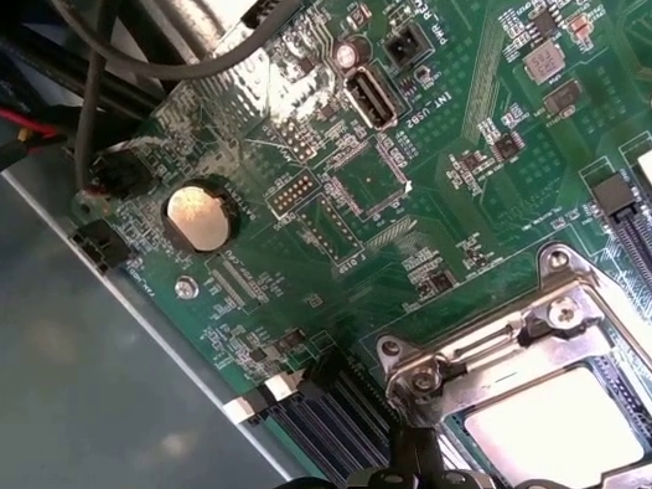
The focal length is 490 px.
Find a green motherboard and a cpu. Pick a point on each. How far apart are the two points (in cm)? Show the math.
Green motherboard: at (387, 212), depth ≈ 13.5 cm
Cpu: at (554, 428), depth ≈ 14.5 cm
Offset in the image plane ≈ 8.0 cm
Depth offset = 14.5 - 13.5 = 1.0 cm
Distance = sqrt(offset in the image plane^2 + depth offset^2) = sqrt(8.0^2 + 1.0^2) = 8.1 cm
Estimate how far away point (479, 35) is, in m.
0.111
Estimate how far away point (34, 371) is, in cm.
13.9
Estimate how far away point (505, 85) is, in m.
0.115
